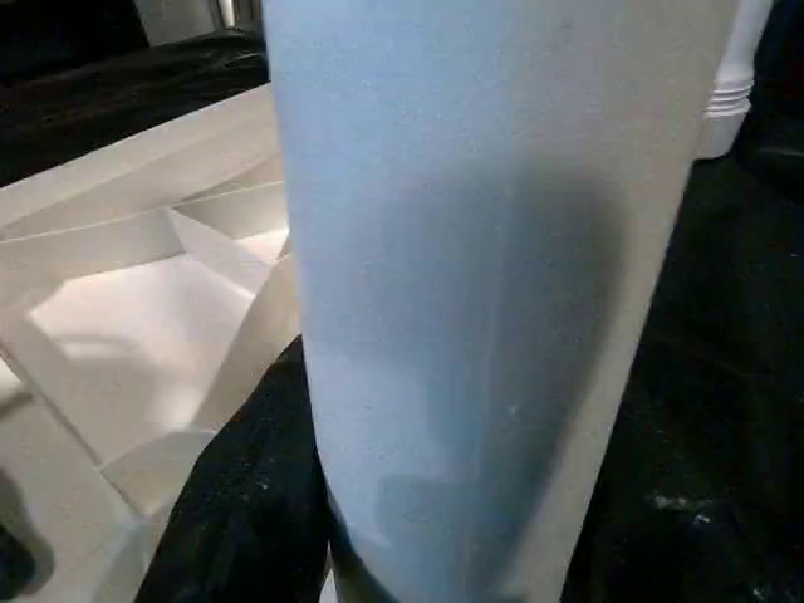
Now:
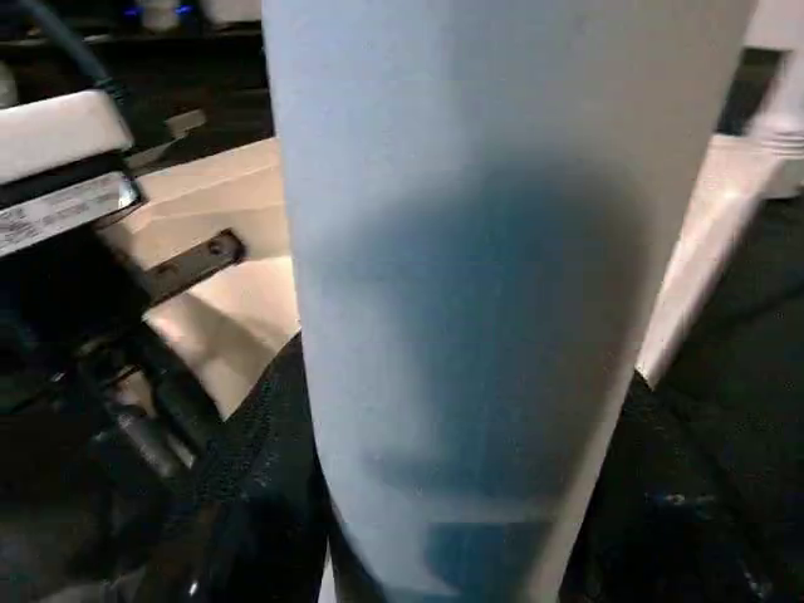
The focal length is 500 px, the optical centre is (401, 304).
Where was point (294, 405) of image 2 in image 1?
on the gripper
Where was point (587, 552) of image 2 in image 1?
on the gripper
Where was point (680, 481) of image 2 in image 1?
on the gripper
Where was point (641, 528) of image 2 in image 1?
on the gripper
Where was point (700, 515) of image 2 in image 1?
on the gripper
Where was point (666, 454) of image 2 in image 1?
on the gripper
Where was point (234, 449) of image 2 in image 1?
on the gripper
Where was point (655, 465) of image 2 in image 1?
on the gripper
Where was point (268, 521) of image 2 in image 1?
on the gripper
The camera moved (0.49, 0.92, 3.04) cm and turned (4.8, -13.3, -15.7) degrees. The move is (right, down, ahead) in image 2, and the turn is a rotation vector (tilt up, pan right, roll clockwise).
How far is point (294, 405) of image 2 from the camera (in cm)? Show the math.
In image 1: it moves with the camera, so can't triangulate
Depth: about 7.4 cm
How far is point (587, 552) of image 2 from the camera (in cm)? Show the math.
In image 1: it moves with the camera, so can't triangulate
Depth: about 7.2 cm
